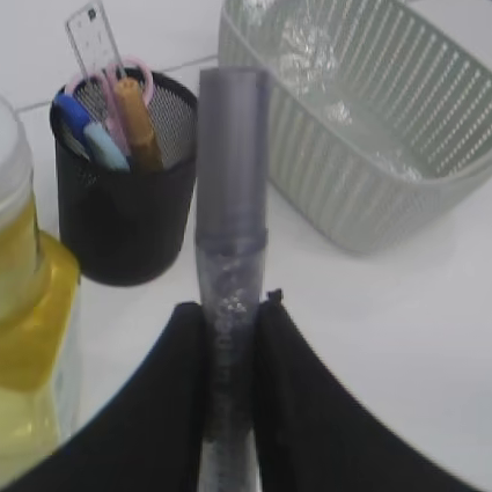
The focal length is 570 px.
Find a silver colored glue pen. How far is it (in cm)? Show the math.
Location: (235, 93)
Edge pixels: (199, 279), (262, 280)
Size in the image = √((262 - 199)² + (280 - 279)²) = 63 px
Real size ≈ 1.1 cm
Distance = focal length × real size / size in the image = 570 × 1.1 / 63 = 10.0 cm
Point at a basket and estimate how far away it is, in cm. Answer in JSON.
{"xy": [393, 122], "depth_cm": 47.8}
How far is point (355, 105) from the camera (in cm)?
49.3
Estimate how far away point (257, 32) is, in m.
0.430
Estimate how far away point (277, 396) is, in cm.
8.6
